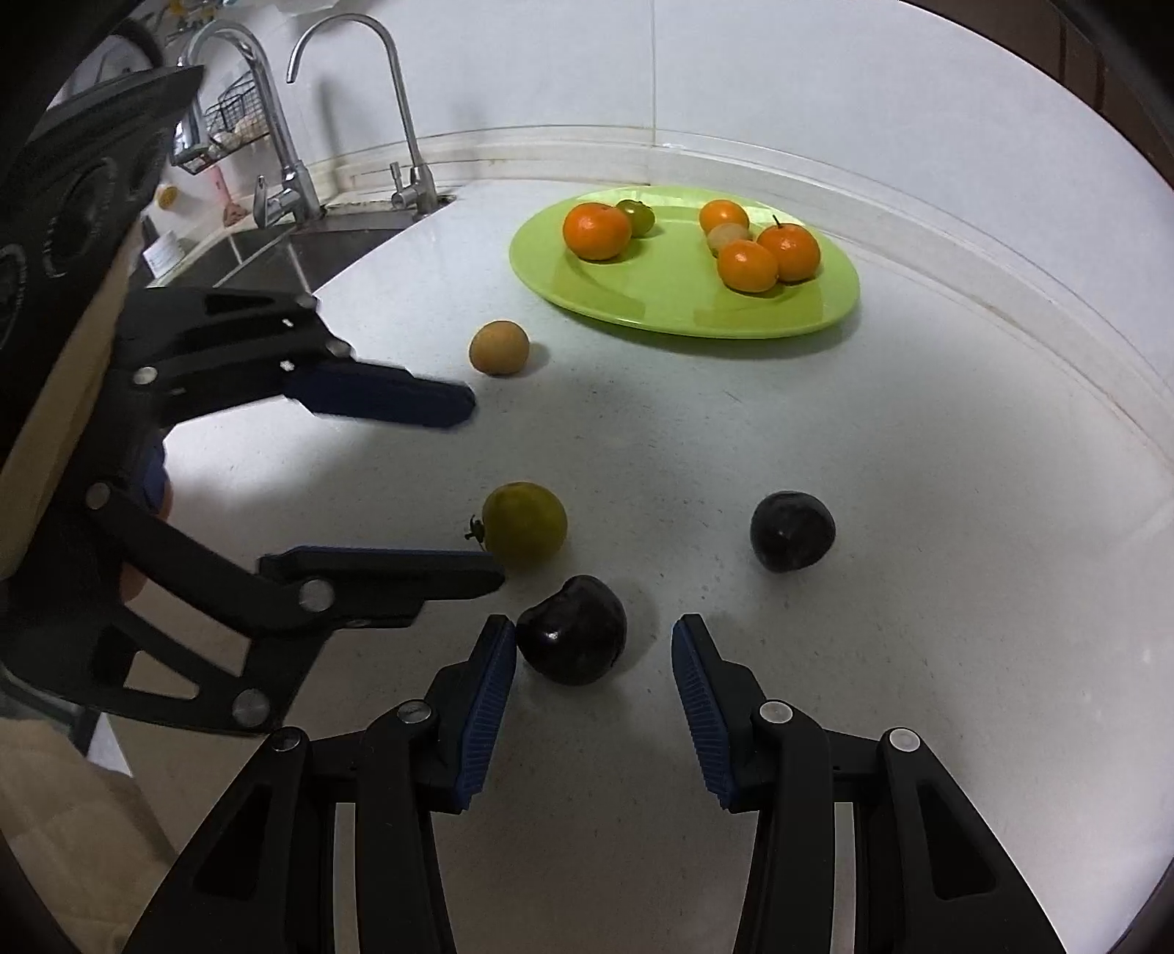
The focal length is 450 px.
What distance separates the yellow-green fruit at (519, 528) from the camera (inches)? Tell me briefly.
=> From where the picture was taken, the yellow-green fruit at (519, 528) is about 5.3 in away.
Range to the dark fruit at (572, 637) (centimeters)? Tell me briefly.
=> The distance between the lens and the dark fruit at (572, 637) is 11.3 cm.
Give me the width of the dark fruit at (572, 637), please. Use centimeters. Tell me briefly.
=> Width-wise, the dark fruit at (572, 637) comes in at 2.9 cm.
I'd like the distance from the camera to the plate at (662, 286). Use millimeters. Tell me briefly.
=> The range from the camera to the plate at (662, 286) is 234 mm.
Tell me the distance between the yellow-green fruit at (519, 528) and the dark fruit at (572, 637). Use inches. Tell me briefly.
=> The distance from the yellow-green fruit at (519, 528) to the dark fruit at (572, 637) is 1.5 in.
